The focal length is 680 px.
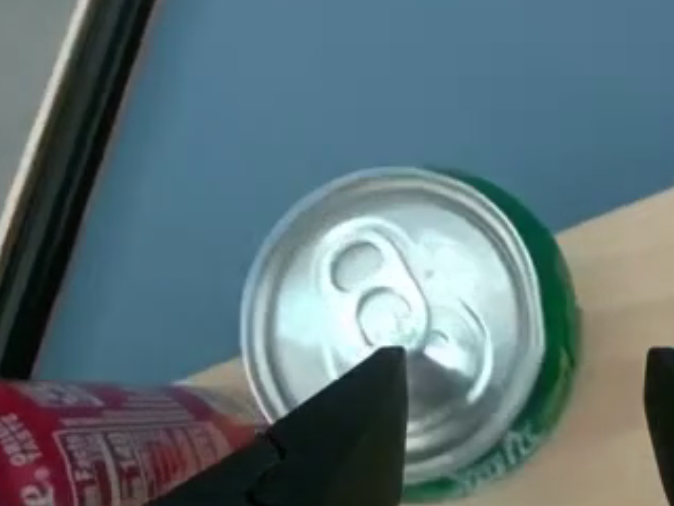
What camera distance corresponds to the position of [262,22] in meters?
0.358

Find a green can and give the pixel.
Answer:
(415, 348)

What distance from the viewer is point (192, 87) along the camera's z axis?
1.191ft

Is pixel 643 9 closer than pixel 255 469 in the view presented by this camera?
No

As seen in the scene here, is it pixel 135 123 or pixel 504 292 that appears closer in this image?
pixel 504 292

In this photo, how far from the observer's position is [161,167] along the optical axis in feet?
1.179

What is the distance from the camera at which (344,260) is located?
133 mm

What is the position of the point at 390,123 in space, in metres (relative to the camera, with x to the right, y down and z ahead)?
(0.026, -0.060, 0.321)

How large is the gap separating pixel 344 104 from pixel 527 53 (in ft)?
0.294

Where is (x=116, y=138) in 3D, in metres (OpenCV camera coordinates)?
(-0.108, -0.058, 0.368)

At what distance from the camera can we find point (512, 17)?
31.1 centimetres

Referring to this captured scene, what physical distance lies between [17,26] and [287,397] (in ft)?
5.441

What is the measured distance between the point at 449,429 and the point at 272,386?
0.113 feet

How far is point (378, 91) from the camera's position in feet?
1.073

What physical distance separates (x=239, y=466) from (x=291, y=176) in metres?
0.269

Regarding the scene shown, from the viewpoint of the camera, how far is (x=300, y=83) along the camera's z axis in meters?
0.343

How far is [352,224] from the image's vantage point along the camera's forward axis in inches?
5.24

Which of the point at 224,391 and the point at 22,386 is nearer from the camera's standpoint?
the point at 22,386
